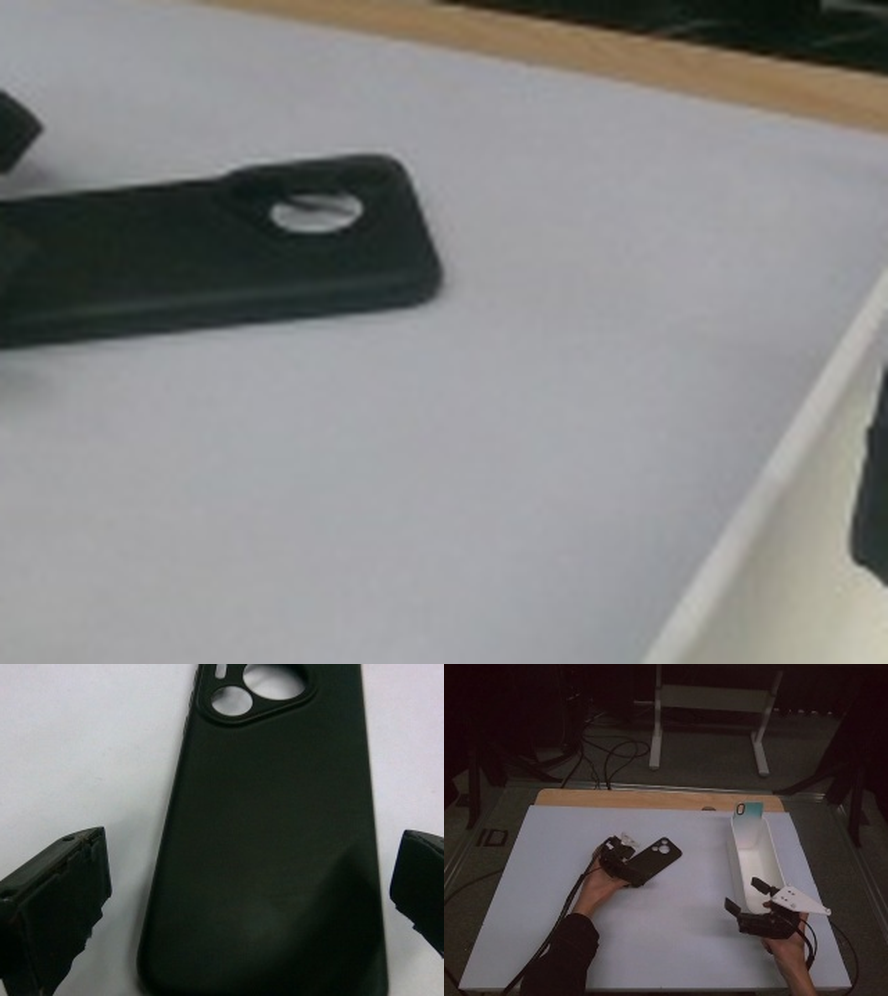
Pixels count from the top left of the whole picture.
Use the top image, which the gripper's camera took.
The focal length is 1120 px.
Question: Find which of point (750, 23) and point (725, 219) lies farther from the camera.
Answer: point (750, 23)

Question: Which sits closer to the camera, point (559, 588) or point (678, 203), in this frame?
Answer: point (559, 588)

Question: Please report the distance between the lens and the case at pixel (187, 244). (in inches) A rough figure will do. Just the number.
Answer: 13

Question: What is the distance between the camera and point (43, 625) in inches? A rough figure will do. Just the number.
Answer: 9

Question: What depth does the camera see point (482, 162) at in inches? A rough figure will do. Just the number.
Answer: 16

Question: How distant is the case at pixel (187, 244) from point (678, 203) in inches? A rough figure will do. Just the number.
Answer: 6

